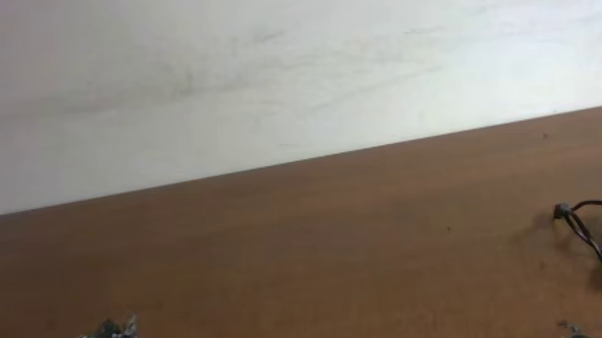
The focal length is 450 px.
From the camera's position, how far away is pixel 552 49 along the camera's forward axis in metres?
0.575

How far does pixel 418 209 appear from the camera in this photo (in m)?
0.459

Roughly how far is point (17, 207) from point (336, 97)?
1.557ft

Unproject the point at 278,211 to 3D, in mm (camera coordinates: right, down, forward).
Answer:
(-24, 49, 518)

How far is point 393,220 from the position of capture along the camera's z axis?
450 mm

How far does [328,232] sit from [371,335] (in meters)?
0.151

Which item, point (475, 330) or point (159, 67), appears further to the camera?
point (159, 67)

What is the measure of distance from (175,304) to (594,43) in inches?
23.85

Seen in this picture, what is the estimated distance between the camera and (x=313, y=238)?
0.452 metres

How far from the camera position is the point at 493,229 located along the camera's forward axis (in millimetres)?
402

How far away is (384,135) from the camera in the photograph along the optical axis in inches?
24.77

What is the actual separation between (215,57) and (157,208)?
0.204m

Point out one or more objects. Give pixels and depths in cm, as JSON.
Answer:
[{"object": "pale wall", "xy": [324, 42], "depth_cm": 57.9}]

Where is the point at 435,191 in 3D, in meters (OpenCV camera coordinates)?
(0.149, 0.025, 0.485)

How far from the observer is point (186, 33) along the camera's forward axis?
0.578 m

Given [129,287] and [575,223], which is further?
[129,287]

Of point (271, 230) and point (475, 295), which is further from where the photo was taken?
point (271, 230)

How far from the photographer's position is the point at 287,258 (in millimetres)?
432
